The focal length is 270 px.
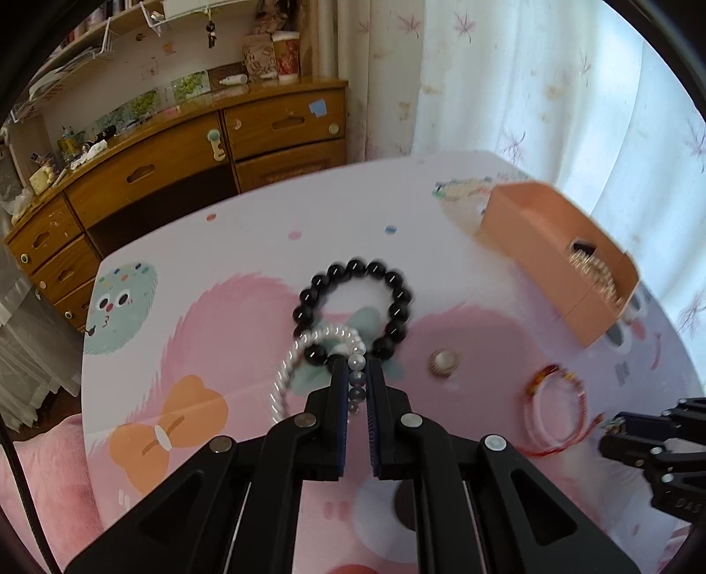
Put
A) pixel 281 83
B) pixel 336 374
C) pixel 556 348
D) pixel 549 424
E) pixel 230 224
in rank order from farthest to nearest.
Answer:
pixel 281 83
pixel 230 224
pixel 556 348
pixel 549 424
pixel 336 374

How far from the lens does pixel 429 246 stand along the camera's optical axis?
23.8 cm

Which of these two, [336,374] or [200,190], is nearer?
[336,374]

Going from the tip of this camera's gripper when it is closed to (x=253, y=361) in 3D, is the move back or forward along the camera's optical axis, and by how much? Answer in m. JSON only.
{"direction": "forward", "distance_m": 0.039}

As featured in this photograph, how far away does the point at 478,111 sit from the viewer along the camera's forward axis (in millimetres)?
389

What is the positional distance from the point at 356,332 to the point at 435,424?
0.111m

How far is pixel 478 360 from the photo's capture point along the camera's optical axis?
0.559 feet

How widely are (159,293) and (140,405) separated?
106mm

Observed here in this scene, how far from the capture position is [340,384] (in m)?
0.100

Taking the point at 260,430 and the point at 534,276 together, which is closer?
the point at 260,430

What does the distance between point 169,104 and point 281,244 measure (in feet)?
3.595

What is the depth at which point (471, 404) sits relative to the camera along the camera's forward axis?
0.497 feet

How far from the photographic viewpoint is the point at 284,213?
10.54 inches

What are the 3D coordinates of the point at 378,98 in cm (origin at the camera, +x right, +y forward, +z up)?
(6.4, 51.5, 47.8)

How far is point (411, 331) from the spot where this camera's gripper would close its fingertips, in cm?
7.0

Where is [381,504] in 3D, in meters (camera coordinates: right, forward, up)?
(0.016, 0.117, -0.112)

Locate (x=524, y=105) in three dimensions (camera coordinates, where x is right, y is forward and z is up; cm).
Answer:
(28.8, 29.6, 32.3)

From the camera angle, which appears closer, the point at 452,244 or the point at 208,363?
the point at 208,363

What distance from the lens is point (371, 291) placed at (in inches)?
8.09

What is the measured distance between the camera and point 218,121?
0.506 meters

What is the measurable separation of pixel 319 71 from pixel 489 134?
64.6 cm

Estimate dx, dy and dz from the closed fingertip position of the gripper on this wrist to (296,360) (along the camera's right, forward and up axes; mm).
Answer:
(-35, 40, -5)

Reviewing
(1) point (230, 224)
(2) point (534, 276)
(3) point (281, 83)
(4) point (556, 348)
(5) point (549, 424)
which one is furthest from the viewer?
(3) point (281, 83)

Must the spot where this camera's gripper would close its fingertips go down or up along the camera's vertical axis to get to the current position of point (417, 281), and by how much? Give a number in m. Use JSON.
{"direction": "up", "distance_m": 0.049}

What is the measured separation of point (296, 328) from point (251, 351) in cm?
3.5

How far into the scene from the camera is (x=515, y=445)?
13.2 cm

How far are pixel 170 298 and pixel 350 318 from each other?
0.158 meters
